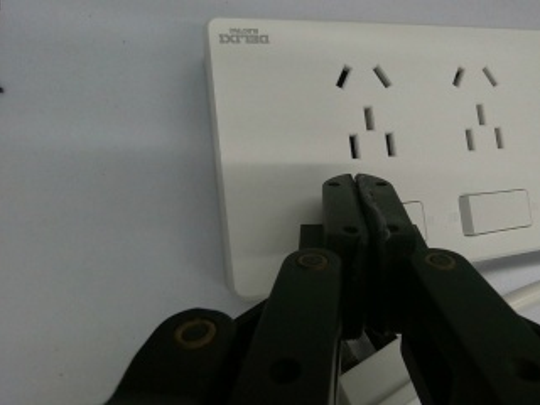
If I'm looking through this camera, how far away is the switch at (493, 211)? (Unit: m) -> 0.129 m
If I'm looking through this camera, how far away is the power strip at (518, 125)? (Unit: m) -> 0.137 m
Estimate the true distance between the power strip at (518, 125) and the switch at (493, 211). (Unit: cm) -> 3.6 cm
